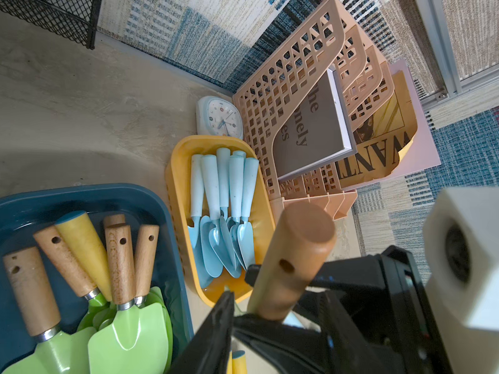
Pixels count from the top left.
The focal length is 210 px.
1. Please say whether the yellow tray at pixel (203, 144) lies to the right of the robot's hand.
nope
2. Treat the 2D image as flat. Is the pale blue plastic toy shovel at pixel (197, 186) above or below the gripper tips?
above
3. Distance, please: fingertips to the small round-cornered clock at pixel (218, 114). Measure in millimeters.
367 mm
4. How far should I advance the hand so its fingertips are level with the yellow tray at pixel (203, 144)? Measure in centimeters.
27.0 cm
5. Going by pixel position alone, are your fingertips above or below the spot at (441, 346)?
above
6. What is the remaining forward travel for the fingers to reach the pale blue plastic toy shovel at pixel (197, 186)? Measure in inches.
9.4 in
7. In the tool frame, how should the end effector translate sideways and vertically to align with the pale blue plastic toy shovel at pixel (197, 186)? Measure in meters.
0.136 m to the left and 0.072 m down
